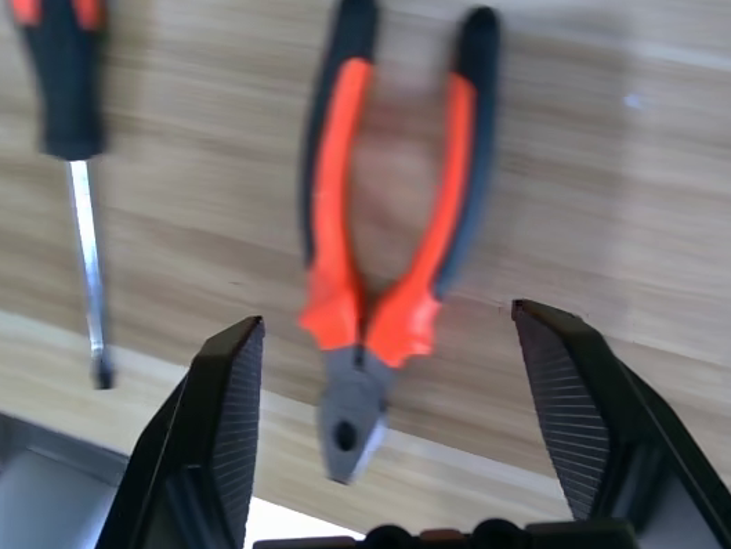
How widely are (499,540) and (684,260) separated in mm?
127

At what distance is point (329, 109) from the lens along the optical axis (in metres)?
0.158

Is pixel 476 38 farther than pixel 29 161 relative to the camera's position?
No

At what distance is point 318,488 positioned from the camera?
21.6cm

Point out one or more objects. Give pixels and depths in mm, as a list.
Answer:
- counter (701, 239): 157 mm

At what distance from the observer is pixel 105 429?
23.4 cm

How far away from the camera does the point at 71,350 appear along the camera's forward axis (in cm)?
22.6

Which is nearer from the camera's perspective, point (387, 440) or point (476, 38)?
point (476, 38)

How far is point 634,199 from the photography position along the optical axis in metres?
0.159

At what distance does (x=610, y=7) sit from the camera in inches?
5.82

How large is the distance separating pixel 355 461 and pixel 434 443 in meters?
0.031

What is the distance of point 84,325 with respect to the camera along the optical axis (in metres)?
0.221

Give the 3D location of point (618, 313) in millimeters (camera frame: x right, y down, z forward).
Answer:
(79, 12, 169)

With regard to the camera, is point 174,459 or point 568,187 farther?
point 568,187

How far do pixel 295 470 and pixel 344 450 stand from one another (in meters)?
0.041

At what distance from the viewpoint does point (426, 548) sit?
0.212 ft

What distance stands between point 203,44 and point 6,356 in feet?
0.541

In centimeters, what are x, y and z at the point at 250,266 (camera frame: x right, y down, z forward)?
(-4.1, -0.3, 19.6)
